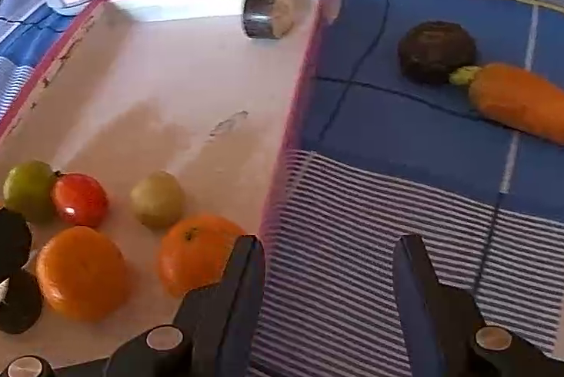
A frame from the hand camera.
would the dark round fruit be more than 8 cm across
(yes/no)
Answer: no
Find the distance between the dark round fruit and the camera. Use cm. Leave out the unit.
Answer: 25.2
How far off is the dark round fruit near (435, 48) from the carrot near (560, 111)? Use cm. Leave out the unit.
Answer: 7.7
